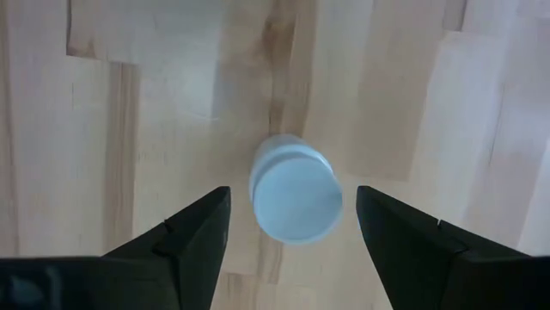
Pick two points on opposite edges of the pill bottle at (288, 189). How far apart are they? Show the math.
Real span ≈ 3.3 cm
Endpoints: (251, 199), (335, 177)
Apparent span = √((335 - 251)² + (199 - 177)²) = 87 px
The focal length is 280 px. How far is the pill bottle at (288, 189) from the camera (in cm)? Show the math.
Distance = focal length · real span / apparent span = 280 · 3.3 / 87 = 10.6 cm
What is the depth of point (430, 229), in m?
0.07
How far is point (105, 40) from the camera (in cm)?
16.2
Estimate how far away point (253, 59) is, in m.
0.17
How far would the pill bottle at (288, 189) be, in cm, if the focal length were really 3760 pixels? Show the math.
Distance = focal length · real span / apparent span = 3760 · 3.3 / 87 = 142.6 cm
